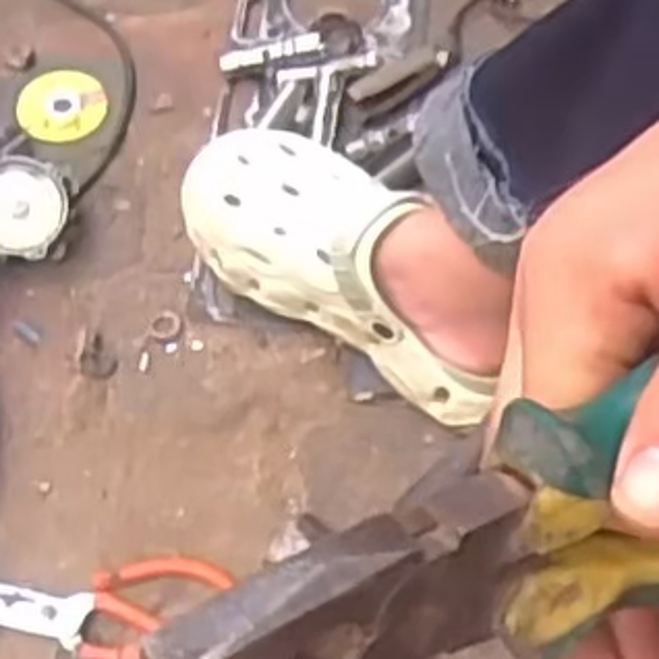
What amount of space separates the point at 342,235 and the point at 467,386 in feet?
0.388

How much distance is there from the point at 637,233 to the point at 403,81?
654mm

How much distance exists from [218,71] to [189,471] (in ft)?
0.962

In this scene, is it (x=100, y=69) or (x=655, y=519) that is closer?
(x=655, y=519)

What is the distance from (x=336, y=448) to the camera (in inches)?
30.56

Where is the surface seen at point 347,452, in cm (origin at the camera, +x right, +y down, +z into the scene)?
(1.1, 7.7, 77.4)

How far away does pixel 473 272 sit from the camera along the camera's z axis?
702 mm

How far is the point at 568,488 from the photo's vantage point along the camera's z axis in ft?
0.709

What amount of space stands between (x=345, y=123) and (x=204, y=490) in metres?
0.279

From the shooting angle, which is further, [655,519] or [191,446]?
[191,446]

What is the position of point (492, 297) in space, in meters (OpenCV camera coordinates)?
(0.092, -0.018, 0.705)

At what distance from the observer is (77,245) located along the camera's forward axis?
81.9 cm

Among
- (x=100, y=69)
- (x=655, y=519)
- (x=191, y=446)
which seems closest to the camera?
(x=655, y=519)

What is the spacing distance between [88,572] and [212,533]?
77mm

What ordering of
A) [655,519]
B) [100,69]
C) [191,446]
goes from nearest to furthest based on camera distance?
[655,519] < [191,446] < [100,69]

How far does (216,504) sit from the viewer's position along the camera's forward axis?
761mm

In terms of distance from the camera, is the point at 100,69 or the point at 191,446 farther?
the point at 100,69

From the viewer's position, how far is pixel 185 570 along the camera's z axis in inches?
29.14

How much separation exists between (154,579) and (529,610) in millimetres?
533

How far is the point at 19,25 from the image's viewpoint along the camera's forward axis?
890mm

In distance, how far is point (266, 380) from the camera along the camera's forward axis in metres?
0.792

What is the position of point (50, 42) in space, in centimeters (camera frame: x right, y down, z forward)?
(-20.0, -20.6, 88.8)

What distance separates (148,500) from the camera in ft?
2.483
